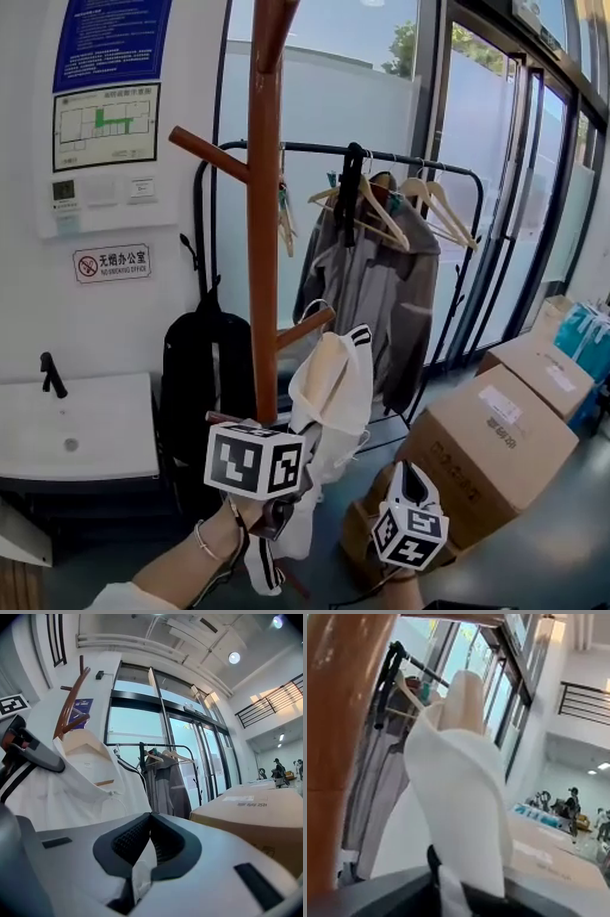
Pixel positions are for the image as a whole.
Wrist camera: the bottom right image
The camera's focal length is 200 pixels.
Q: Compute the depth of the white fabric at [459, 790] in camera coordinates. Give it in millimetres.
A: 92
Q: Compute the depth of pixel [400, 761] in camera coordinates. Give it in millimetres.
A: 729
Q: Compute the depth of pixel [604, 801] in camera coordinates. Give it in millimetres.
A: 4600
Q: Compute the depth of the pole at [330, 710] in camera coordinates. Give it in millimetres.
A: 59
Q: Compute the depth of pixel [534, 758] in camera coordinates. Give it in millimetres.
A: 3780
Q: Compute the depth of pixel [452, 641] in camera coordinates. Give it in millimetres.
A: 1242
